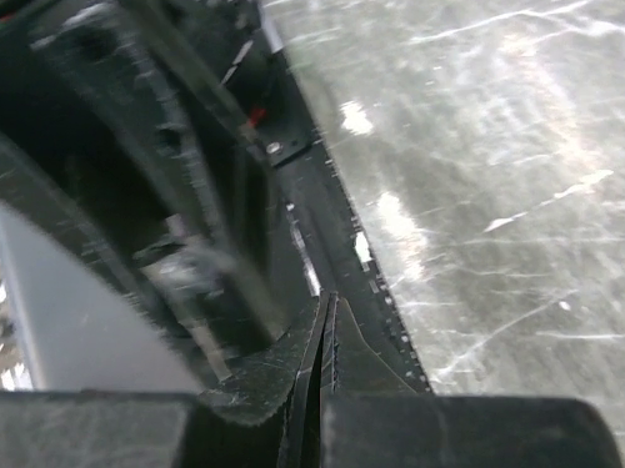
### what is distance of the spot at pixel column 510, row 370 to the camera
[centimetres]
40.6 cm.

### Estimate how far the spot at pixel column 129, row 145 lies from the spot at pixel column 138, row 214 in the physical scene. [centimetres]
4.4 cm.

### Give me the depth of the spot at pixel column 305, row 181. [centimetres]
50.7 cm.

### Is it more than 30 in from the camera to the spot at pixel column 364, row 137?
No.

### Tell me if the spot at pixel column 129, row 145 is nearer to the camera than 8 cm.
No.

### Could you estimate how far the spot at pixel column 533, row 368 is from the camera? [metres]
0.398 m.

